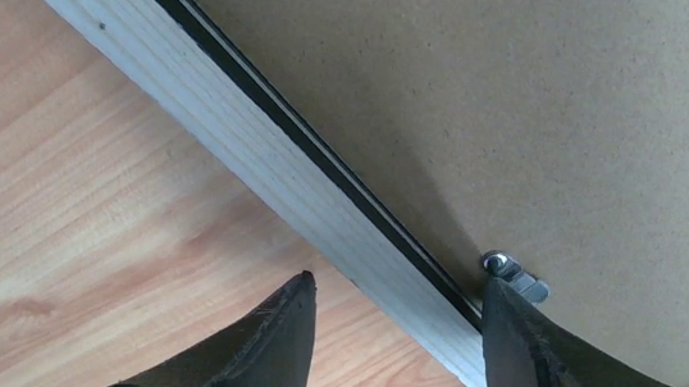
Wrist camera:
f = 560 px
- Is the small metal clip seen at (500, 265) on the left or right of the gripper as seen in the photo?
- Right.
